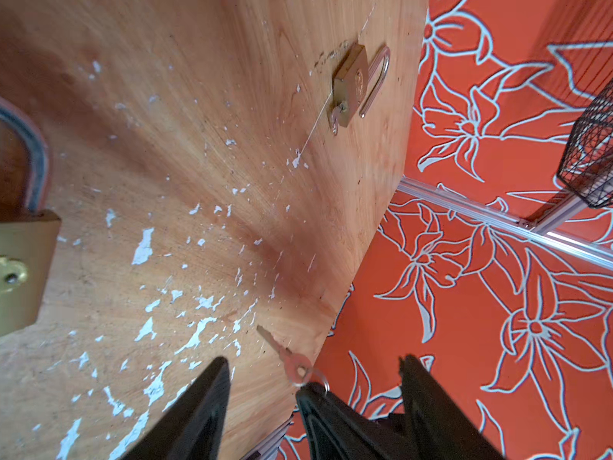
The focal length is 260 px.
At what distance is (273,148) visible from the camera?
0.659 ft

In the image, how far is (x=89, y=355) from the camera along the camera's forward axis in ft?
0.45

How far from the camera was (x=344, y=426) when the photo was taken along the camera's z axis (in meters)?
0.15

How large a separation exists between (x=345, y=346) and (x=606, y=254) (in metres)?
0.72

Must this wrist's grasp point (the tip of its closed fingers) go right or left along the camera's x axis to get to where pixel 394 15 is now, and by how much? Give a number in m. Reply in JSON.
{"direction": "right", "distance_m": 0.104}

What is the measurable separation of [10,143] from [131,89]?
0.04 meters

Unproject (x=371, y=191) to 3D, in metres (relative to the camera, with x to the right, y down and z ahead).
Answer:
(0.138, -0.076, 0.537)

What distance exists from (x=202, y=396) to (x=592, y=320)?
93.4 centimetres

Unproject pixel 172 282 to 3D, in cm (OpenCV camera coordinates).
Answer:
(-8.4, 3.1, 16.6)

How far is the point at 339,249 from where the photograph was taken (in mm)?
479

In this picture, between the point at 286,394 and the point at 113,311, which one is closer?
the point at 113,311

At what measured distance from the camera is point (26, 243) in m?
0.09

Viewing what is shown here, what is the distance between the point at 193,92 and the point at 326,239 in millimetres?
289

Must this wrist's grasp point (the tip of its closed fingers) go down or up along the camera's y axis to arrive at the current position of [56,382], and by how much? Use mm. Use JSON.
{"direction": "down", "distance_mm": 20}

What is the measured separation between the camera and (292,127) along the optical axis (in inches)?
8.34

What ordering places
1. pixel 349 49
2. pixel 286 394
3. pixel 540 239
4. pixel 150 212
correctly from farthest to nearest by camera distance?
pixel 540 239, pixel 286 394, pixel 349 49, pixel 150 212

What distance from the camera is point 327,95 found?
23.9 centimetres

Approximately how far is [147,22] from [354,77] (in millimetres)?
185

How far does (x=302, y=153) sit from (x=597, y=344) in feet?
2.81

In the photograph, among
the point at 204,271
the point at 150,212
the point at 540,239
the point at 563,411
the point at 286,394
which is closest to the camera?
the point at 150,212

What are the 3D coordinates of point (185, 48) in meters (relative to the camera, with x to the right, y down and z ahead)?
(-0.056, -0.078, 0.118)

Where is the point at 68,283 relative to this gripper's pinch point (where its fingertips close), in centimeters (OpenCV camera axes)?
(-10.5, -2.6, 2.0)

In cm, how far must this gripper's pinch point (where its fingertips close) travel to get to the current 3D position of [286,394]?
51.7

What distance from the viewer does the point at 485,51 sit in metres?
0.43

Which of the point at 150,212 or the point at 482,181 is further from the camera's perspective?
the point at 482,181

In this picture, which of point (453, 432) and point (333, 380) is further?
point (333, 380)

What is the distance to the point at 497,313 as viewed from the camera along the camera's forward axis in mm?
681
